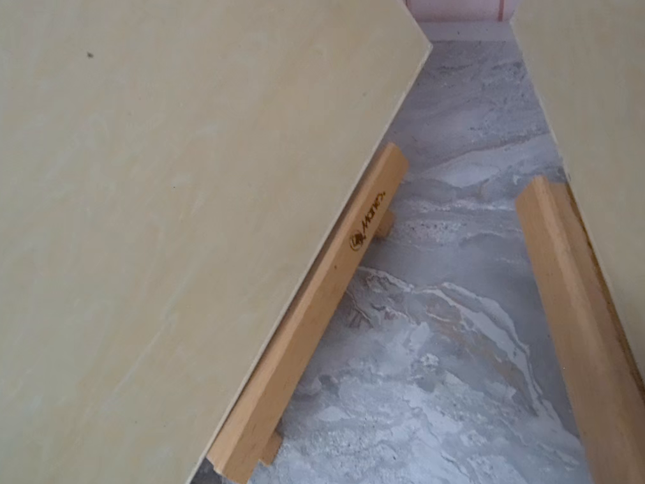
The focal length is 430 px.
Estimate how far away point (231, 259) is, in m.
0.21
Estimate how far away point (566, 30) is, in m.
0.20
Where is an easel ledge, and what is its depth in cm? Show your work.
Pixel: (312, 311)
Endpoints: (227, 477), (407, 162)
Apparent span = √((407 - 227)² + (477 - 162)²) = 363 px
Actual span ≈ 18.8 cm
Distance = focal length · actual span / apparent span = 430 · 18.8 / 363 = 22.3 cm
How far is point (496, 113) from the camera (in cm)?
29.5
